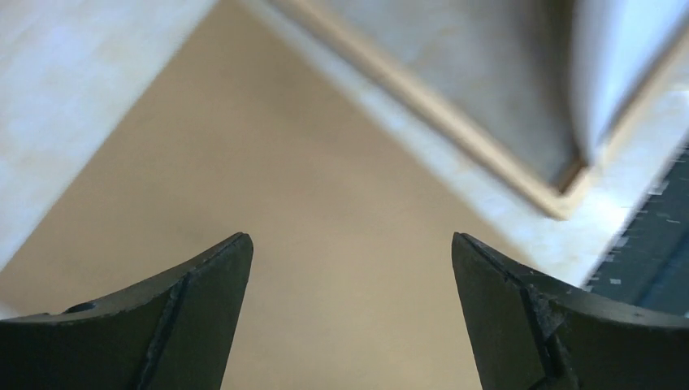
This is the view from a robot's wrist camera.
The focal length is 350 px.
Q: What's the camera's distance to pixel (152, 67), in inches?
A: Roughly 10 in.
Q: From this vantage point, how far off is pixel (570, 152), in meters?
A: Around 0.32 m.
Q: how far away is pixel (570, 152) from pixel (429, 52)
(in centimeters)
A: Somewhere around 16 cm.
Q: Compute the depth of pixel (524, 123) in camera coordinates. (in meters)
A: Close to 0.31 m.
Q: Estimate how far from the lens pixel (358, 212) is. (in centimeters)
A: Roughly 30 cm from the viewpoint.
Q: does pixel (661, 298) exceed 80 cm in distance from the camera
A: no
